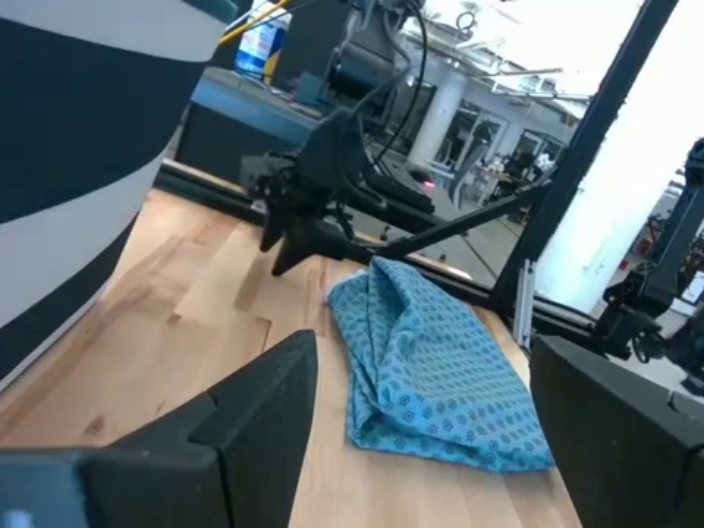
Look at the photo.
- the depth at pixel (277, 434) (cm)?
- Pixel (277, 434) has a depth from the camera of 7.8 cm.
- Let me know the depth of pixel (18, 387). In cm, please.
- The depth of pixel (18, 387) is 33.0 cm.
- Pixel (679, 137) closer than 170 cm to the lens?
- no
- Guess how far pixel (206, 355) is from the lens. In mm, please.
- The depth of pixel (206, 355) is 435 mm.
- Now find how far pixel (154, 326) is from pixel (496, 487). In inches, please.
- The real-world distance between pixel (496, 487) and pixel (154, 326) is approximately 13.5 in.
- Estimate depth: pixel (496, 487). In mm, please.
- From the viewpoint of this photo, pixel (496, 487) is 412 mm away.
